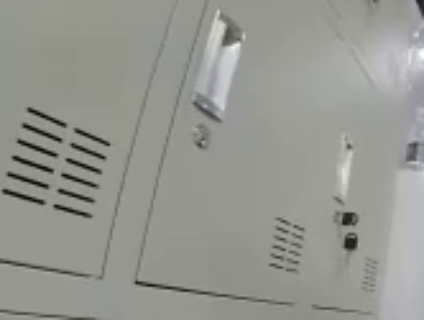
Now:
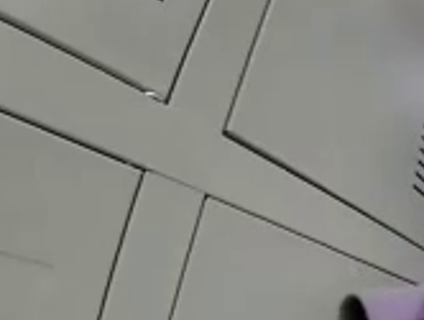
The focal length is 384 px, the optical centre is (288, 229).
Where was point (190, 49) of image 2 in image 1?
[110, 241]
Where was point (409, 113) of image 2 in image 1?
[265, 212]
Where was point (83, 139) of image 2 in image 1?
[62, 314]
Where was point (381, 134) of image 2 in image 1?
[242, 239]
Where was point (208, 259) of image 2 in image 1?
out of view
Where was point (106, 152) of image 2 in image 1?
[74, 316]
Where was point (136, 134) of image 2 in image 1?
[88, 301]
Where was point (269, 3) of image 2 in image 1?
[156, 187]
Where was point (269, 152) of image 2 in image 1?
[164, 283]
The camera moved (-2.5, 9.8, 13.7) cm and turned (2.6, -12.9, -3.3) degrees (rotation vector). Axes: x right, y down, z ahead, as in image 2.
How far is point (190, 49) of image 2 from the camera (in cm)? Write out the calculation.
In image 1: (110, 241)
Lens distortion: too large to triangulate
Depth ≈ 16.3 cm
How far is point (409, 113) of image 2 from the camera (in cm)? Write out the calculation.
In image 1: (265, 212)
Lens distortion: too large to triangulate
Depth ≈ 29.4 cm
